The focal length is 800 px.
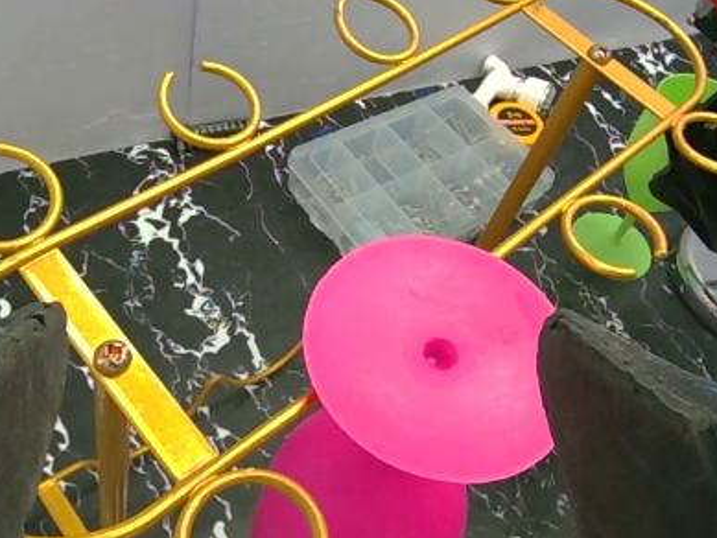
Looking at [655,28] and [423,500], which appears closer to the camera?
[423,500]

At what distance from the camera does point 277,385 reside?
22.74 inches

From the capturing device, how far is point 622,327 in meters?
0.68

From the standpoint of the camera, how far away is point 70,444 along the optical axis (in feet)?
1.71

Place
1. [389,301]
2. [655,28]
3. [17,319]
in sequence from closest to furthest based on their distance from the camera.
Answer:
1. [17,319]
2. [389,301]
3. [655,28]

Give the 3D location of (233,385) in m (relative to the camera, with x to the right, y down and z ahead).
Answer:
(-0.090, 0.083, 0.570)

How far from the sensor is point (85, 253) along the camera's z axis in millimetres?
609

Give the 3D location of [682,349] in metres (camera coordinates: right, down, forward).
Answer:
(0.267, 0.065, 0.678)

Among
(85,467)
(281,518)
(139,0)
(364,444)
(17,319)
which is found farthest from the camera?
(139,0)

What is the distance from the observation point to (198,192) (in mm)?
667

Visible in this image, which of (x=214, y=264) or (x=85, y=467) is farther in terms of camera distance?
(x=214, y=264)

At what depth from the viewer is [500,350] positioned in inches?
8.68

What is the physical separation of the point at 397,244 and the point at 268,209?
450mm

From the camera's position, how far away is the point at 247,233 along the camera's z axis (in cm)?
65.3

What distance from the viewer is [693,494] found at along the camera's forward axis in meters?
0.10

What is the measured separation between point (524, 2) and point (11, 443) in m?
0.28

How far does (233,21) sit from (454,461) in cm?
51.4

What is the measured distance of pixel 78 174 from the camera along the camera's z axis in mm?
653

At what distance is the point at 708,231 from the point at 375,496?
0.31 meters

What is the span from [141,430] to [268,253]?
45.3 centimetres

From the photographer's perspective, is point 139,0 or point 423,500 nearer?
point 423,500

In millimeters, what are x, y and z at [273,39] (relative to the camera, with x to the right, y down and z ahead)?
(-73, -196, 668)
